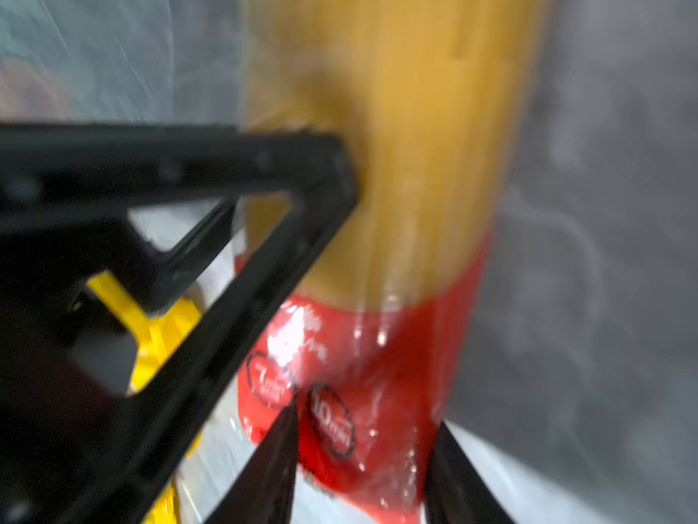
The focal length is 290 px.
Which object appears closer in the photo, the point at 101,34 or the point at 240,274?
the point at 240,274

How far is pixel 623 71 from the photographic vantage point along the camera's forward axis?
62 millimetres

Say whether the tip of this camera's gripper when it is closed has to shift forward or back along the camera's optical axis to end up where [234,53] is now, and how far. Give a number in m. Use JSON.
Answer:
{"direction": "forward", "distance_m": 0.023}

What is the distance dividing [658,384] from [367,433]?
7.3 centimetres

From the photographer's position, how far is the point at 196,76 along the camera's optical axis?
0.133 metres

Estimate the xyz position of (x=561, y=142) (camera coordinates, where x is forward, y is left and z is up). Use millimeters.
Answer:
(70, -53, 28)

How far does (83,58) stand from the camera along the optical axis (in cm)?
18.3

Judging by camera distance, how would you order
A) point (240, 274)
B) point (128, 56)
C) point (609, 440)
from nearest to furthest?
point (240, 274) → point (609, 440) → point (128, 56)

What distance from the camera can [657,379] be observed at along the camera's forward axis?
2.79 inches

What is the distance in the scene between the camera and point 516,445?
0.304ft

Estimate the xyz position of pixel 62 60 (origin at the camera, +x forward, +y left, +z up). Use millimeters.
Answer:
(198, 193, 127)

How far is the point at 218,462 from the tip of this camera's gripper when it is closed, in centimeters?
15.4

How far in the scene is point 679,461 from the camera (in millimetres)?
72

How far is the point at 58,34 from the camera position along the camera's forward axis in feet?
0.634

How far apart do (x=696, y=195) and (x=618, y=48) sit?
35mm

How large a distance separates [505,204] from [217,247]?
97 millimetres

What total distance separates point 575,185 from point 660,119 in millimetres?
19

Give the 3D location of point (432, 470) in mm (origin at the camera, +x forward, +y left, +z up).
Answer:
(73, -21, -48)

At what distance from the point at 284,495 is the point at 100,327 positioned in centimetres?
6.9

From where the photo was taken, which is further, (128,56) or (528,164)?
(128,56)

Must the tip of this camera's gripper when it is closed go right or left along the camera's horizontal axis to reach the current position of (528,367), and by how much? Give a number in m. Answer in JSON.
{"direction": "right", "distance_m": 0.051}

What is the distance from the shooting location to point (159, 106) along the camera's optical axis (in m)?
0.153

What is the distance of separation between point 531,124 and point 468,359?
0.067 metres

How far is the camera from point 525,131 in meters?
0.074

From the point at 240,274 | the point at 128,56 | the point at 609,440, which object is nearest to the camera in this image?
the point at 240,274

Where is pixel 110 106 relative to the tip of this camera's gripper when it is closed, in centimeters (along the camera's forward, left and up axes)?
(8.3, 14.6, 13.6)

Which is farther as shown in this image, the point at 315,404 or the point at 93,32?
the point at 93,32
